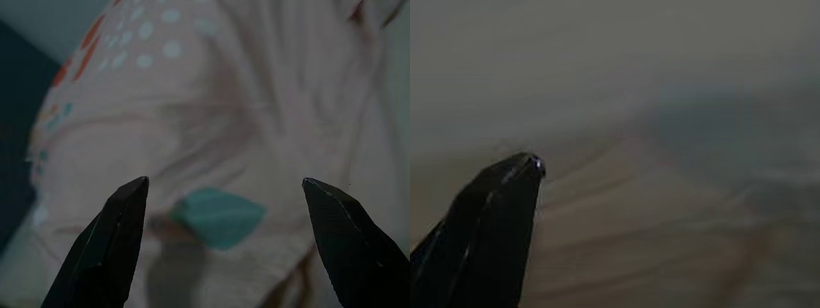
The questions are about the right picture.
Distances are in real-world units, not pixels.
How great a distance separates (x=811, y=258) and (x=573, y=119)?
115 mm

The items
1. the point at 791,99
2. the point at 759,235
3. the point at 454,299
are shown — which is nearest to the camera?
the point at 454,299

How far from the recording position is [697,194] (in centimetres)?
18.4

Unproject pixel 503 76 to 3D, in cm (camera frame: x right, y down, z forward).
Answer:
(-3.8, -2.7, 18.7)

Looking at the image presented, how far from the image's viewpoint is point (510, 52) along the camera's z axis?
19.1cm

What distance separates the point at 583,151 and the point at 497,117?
0.101 feet

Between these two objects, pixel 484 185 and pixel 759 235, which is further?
pixel 759 235

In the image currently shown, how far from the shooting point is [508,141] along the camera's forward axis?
0.182 meters

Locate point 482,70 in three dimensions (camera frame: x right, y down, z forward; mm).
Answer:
(-46, -29, 191)

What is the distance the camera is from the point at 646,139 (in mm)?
175

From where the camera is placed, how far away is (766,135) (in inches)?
6.63

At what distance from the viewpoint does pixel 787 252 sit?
21.4 centimetres

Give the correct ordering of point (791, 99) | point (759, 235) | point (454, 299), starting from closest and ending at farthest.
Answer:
point (454, 299)
point (791, 99)
point (759, 235)

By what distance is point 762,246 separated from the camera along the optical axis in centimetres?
20.9

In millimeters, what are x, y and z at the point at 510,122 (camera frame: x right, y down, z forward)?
(-34, -11, 181)

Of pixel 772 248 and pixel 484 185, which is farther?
pixel 772 248

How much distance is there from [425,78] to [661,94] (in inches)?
3.40

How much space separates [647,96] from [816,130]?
5.5 cm

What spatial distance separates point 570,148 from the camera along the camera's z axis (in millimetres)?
180

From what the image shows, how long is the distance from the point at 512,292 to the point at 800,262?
0.157 meters

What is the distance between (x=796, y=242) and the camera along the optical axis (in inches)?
8.15

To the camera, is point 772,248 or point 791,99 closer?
point 791,99
